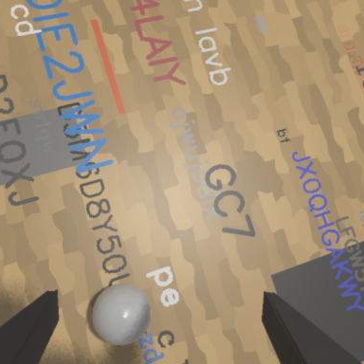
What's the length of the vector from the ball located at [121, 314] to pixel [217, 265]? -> 8.0 cm
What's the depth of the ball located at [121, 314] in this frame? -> 20.5 cm
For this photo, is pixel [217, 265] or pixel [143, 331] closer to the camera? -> pixel [143, 331]
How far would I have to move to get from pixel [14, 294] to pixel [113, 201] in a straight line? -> 8.5 cm
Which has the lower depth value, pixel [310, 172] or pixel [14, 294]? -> pixel [14, 294]
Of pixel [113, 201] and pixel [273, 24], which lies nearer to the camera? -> pixel [113, 201]
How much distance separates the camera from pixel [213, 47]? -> 28.4 cm
